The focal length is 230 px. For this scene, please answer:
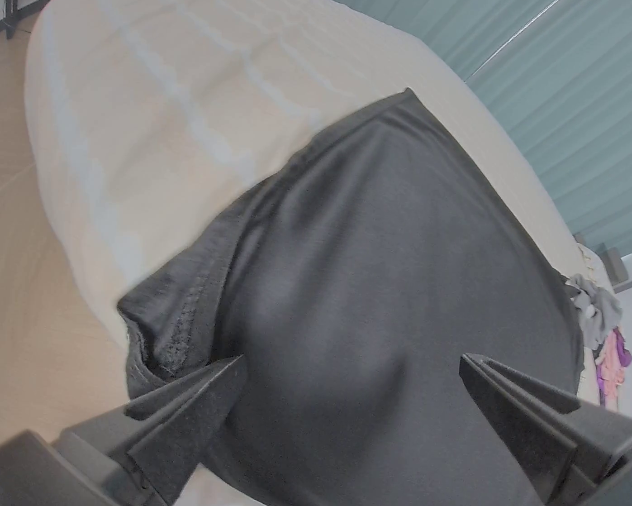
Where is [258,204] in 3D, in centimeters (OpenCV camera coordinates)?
(-3.2, -2.6, 12.7)

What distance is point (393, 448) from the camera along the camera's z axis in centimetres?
10.1

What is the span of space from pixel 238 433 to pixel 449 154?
0.35 meters

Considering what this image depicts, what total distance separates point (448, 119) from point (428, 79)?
0.634 ft

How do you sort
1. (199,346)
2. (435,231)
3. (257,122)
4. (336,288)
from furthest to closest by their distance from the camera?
(435,231) → (257,122) → (336,288) → (199,346)

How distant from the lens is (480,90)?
39.85 inches

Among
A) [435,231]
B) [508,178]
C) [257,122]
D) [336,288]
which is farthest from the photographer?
[508,178]

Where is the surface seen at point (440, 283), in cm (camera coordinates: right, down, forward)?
(9.5, 2.4, 16.4)

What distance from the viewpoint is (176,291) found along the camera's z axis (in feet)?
0.32

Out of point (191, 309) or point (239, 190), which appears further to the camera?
point (239, 190)

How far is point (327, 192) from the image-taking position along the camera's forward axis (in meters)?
0.15

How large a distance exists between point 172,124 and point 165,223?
0.224 ft

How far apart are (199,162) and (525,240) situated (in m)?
0.44

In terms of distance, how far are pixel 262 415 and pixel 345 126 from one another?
0.21 meters

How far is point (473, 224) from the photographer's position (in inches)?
8.87

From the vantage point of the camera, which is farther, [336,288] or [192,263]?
[336,288]

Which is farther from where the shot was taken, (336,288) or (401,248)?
(401,248)

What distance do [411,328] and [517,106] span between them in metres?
1.64

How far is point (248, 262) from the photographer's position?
0.11m

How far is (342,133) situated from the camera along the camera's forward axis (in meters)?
0.18

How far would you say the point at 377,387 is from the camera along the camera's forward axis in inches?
4.45

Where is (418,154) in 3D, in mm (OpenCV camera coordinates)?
(110, -108, 228)

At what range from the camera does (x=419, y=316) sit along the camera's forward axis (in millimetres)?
143
